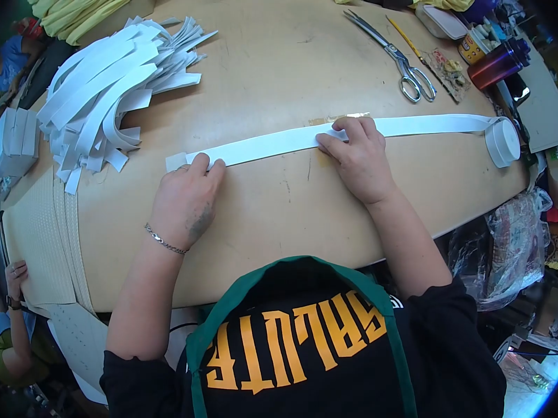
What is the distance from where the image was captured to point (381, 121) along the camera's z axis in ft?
0.94

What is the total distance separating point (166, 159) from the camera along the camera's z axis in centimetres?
28.3

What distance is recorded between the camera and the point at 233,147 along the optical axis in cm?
28.7

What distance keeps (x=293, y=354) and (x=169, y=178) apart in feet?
0.75

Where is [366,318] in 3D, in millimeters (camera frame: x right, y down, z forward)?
(88, 109, 181)

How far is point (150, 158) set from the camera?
0.28 metres

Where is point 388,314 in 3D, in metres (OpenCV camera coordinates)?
(0.100, 0.095, 0.158)

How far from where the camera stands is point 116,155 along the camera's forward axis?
274mm

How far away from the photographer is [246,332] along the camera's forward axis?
186 mm

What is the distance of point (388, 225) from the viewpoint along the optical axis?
245 mm

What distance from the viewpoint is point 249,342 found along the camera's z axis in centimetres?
17.8

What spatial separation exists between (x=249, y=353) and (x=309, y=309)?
0.269 ft

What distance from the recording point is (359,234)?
0.957 feet

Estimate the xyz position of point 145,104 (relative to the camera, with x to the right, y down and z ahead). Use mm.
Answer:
(-182, -145, 226)

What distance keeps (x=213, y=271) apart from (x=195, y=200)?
118 mm

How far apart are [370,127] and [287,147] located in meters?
0.12
